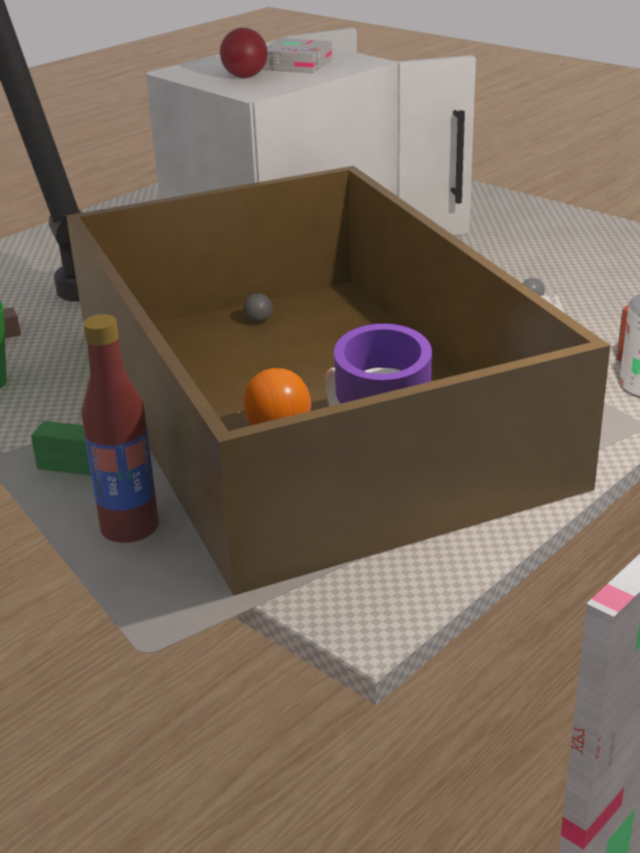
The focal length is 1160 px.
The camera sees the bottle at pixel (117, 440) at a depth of 1.09 metres.
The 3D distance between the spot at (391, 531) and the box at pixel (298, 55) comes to 0.80 metres.
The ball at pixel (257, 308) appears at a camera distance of 1.54 metres.
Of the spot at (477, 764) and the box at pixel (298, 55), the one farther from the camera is the spot at (477, 764).
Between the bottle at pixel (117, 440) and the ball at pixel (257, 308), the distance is 0.49 metres.
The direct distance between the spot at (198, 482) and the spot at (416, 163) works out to 0.81 metres.
